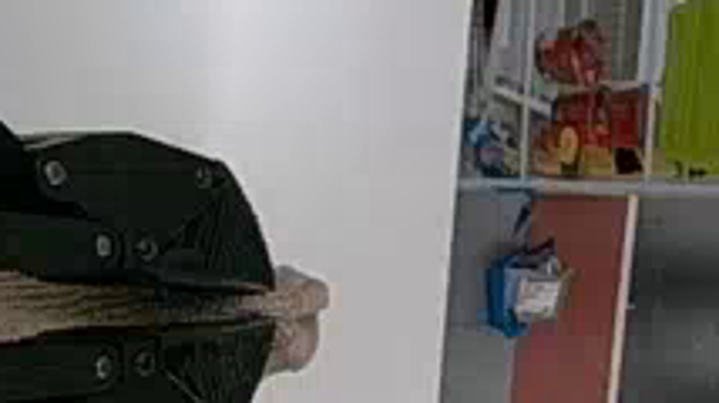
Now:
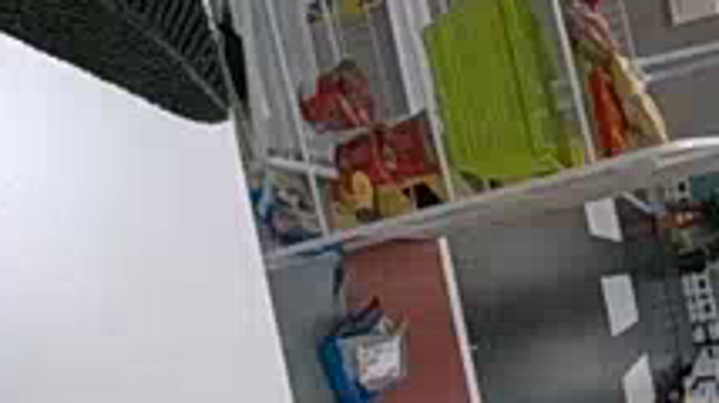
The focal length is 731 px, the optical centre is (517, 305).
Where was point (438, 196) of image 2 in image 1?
[639, 164]
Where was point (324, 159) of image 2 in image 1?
[543, 97]
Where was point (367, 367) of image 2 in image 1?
[525, 300]
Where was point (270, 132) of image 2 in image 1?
[503, 61]
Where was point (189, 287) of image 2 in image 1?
[387, 253]
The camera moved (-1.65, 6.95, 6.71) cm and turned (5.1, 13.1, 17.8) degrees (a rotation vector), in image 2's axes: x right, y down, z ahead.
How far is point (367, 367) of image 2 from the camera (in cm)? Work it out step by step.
In image 1: (525, 300)
Lens distortion: small
Without the rotation = (525, 300) rotated by (-5.1, -13.1, -17.8) degrees = (366, 389)
Disparity in y = 389 - 367 = 22 px
Pixels from centre = 389 - 305 = 84 px
Depth = (focal length · move down - pixels from centre · move ahead) / disparity = (731 · 6.95 - 84 · 6.71) / 22 = (5080.45 - 563.64) / 22 = 4516.81 / 22 = 205.3 cm
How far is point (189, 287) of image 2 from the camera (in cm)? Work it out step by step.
In image 1: (387, 253)
Lens distortion: small
Without the rotation = (387, 253) rotated by (-5.1, -13.1, -17.8) degrees = (206, 388)
Disparity in y = 388 - 287 = 101 px
Pixels from centre = 388 - 305 = 83 px
Depth = (focal length · move down - pixels from centre · move ahead) / disparity = (731 · 6.95 - 83 · 6.71) / 101 = (5080.45 - 556.93) / 101 = 4523.52 / 101 = 44.8 cm
